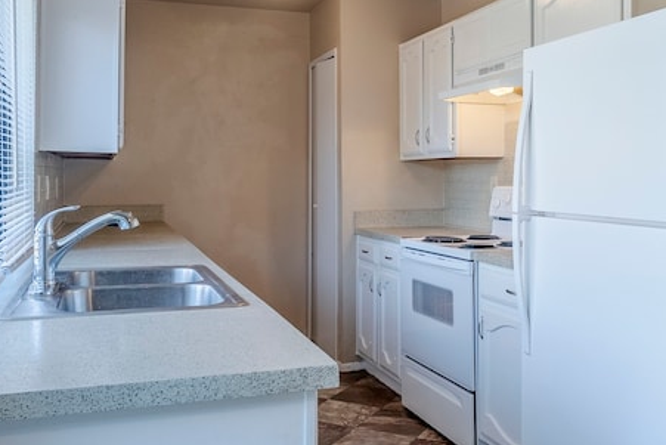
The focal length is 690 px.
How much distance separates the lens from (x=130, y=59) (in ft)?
15.5

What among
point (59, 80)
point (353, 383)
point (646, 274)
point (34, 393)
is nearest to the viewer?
point (34, 393)

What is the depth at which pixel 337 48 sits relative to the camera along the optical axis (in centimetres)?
438

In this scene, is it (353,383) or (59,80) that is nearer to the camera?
(59,80)

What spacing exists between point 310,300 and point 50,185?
83.9 inches

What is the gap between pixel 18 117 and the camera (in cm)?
240

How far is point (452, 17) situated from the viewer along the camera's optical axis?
437 cm

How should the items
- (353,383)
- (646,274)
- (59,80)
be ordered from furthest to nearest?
(353,383) > (59,80) > (646,274)

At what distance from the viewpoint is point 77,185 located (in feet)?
15.2

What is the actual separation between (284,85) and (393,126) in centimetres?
104

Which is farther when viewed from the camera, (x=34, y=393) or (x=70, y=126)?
(x=70, y=126)

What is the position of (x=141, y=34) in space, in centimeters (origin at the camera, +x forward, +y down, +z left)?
(477, -129, 131)

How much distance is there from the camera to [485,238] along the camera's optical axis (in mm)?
3629

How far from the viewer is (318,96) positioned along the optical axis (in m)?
4.86

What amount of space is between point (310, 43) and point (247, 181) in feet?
3.66

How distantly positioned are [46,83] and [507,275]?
206cm

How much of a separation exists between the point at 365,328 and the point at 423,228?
0.73 m

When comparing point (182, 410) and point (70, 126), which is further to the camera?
point (70, 126)

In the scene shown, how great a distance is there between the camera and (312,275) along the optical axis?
5098 mm

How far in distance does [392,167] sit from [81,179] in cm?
206

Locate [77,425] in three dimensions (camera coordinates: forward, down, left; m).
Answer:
(1.08, 0.31, 0.39)

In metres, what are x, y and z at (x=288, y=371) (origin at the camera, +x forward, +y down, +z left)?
(1.15, 0.25, 0.07)

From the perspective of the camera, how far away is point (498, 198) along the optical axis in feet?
12.2
